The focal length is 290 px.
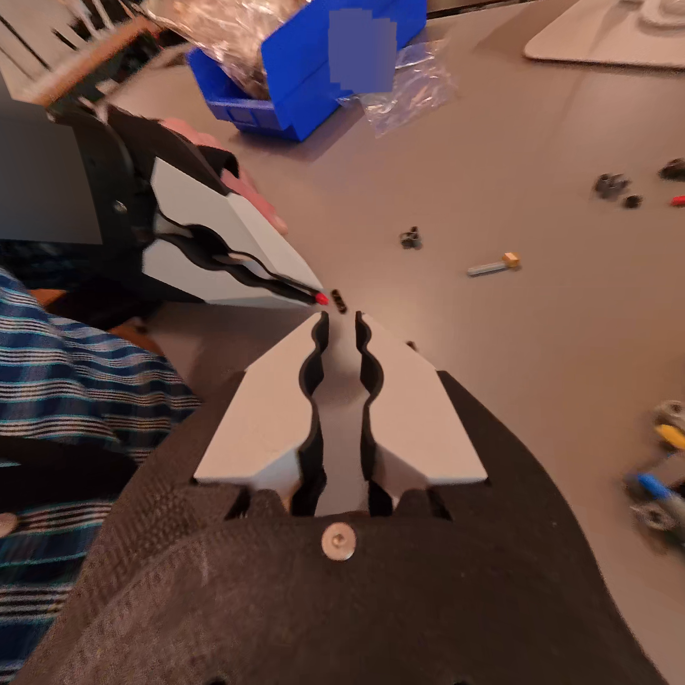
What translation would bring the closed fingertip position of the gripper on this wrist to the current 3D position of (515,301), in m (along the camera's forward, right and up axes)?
(0.029, 0.109, 0.011)

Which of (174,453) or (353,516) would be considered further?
(353,516)

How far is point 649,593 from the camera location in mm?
110

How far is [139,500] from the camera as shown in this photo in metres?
0.059

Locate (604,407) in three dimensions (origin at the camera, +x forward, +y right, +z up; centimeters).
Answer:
(14.1, 12.9, -3.2)

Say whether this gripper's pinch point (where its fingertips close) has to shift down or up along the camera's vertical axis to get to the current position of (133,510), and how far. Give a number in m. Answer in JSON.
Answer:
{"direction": "down", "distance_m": 0.048}

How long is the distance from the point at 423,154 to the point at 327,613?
1.112ft

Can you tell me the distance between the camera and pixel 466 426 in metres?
0.076

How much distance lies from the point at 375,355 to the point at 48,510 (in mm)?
151

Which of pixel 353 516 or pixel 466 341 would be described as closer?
pixel 353 516

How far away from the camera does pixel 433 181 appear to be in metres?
0.259

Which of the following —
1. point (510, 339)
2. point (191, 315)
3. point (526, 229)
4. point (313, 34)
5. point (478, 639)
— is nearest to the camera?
point (478, 639)

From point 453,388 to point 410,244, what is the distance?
0.175 meters

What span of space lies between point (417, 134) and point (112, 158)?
28.1cm

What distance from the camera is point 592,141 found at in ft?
0.714

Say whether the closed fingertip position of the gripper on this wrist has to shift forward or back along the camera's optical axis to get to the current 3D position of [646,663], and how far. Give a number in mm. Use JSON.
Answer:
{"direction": "back", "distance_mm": 112}

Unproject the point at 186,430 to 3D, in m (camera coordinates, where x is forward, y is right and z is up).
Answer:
(0.073, -0.040, -0.023)

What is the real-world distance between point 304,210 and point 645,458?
12.58 inches

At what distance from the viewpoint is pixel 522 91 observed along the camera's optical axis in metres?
0.274

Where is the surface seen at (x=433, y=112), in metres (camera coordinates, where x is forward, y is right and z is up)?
(0.310, 0.098, 0.248)

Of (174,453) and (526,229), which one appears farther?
(526,229)

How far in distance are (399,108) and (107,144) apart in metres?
0.314

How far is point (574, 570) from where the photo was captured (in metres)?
0.049

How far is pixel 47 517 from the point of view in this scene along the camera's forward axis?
0.392ft

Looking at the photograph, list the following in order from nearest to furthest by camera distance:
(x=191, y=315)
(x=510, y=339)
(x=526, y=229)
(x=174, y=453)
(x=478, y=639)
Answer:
1. (x=478, y=639)
2. (x=174, y=453)
3. (x=510, y=339)
4. (x=526, y=229)
5. (x=191, y=315)

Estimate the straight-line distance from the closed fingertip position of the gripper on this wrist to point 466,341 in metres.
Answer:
0.084

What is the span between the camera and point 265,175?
377mm
